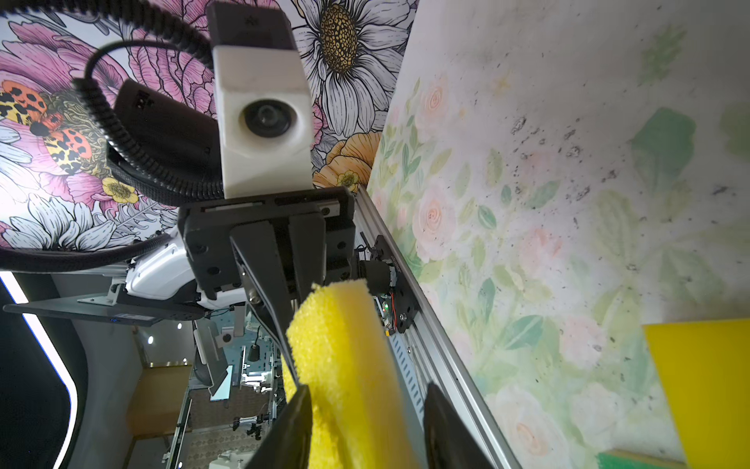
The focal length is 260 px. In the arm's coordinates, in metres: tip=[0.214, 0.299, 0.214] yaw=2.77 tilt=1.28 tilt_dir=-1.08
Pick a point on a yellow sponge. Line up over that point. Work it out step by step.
Yellow sponge: at (337, 339)
Going straight down, the gripper lands at: (663, 359)
Gap right in the image ≈ 0.017 m (as if seen from straight overhead; perspective puts the point's pixel left of the landing spot)
Gap up in the image ≈ 0.020 m
Image right, in the arm's axes = (cos(yaw), sin(yaw)) = (cos(2.77), sin(2.77)) = (-0.932, 0.363)
Image up, in the arm's axes = (-sin(yaw), cos(yaw)) = (-0.363, -0.932)
Move = gap right × image right + gap up × image up = 0.017 × (-0.932, 0.363) + 0.020 × (-0.363, -0.932) = (-0.023, -0.012) m
Target = tip + move = (0.214, 0.299) + (-0.023, -0.012) = (0.191, 0.287) m
Distance to move = √((-0.023)² + (-0.012)²) = 0.026 m
Lined up already (within 0.02 m)? 0.026 ≥ 0.02, so no
